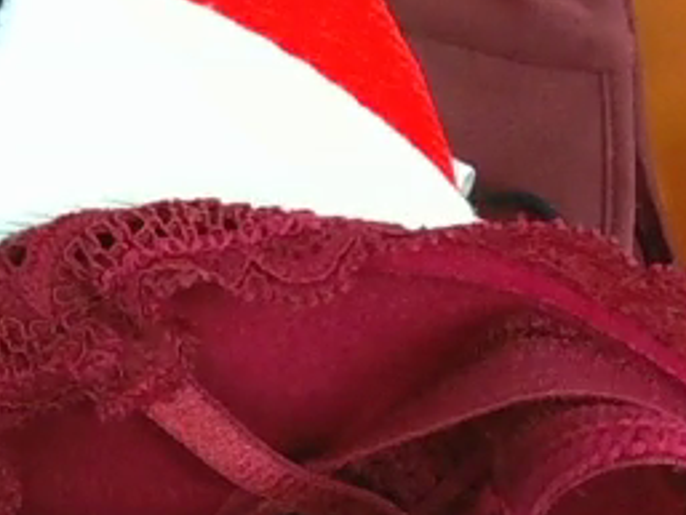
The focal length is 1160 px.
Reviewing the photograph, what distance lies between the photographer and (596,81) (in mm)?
234

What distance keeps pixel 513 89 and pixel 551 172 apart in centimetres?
1.8

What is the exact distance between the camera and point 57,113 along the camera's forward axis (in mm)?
140

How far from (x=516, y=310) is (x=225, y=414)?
35mm

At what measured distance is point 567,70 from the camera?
0.23 metres

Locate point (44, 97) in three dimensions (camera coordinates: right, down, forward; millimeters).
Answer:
(-35, -18, 140)

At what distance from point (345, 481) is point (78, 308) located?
0.04 metres

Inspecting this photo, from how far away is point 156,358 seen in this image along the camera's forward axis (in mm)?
128

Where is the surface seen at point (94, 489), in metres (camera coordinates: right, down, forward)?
(-0.030, 0.028, 0.136)

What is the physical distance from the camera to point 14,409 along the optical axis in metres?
0.13

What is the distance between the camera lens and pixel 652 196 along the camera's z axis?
0.25 meters

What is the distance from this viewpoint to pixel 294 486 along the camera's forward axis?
130 mm

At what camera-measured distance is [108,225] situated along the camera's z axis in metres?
0.13

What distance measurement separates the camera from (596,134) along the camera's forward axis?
0.23 m

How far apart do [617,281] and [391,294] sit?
2.6 cm

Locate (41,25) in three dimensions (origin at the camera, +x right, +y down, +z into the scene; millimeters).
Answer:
(-35, -27, 139)

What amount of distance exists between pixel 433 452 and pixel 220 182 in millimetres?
43
